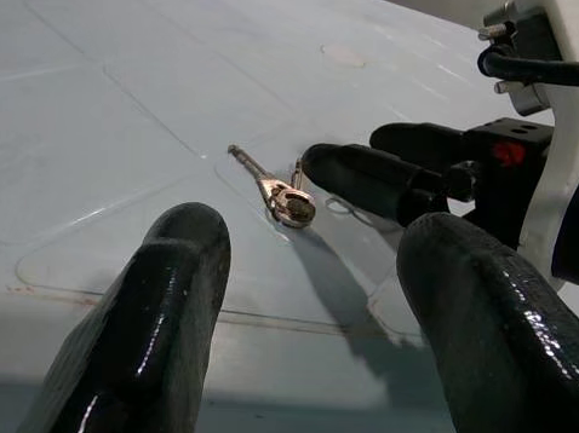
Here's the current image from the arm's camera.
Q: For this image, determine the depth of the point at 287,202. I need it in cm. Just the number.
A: 24.1
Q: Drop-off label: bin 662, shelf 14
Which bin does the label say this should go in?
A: It should go in bin 662.
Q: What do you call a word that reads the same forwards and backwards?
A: It's called a palindrome.
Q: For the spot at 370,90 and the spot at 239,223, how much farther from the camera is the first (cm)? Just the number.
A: 21.6
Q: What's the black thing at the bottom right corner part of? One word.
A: Gripper
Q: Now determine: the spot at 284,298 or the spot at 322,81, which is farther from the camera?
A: spot at 322,81
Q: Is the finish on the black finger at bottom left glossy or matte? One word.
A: Glossy
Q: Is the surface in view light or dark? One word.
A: Light
